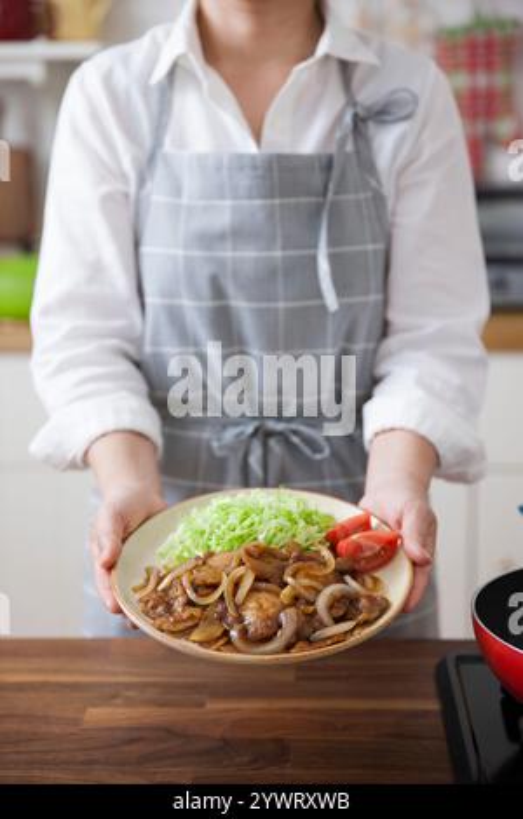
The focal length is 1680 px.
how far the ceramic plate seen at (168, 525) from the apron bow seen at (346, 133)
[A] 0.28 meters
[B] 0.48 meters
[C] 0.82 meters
B
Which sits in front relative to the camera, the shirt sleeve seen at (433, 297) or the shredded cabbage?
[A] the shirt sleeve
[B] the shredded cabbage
B
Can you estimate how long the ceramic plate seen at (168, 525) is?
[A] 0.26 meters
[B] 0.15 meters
A
